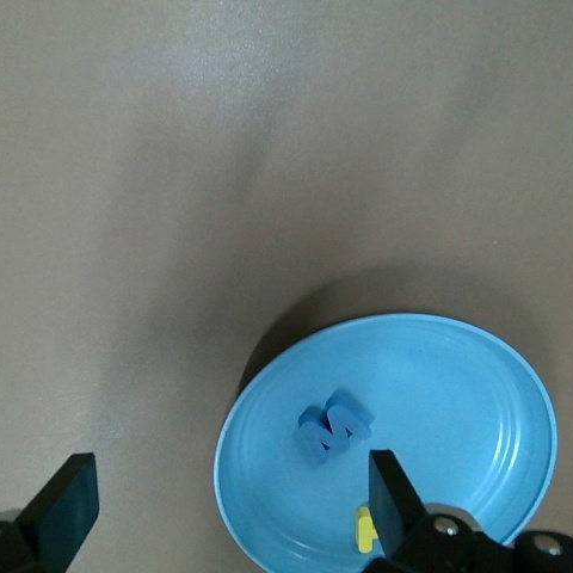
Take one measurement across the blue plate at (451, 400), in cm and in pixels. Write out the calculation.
Actual span ≈ 19.0 cm
Edge pixels: (215, 473), (550, 408)
Span in the image = √((550 - 215)² + (473 - 408)²) = 341 px
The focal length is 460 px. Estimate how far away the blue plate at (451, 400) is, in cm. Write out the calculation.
Distance = focal length × actual span / span in the image = 460 × 19.0 / 341 = 25.6 cm
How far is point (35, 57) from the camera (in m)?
0.212
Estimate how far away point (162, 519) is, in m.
0.299
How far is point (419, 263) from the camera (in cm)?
25.1
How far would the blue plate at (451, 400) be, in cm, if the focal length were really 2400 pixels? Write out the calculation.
Distance = focal length × actual span / span in the image = 2400 × 19.0 / 341 = 133.7 cm
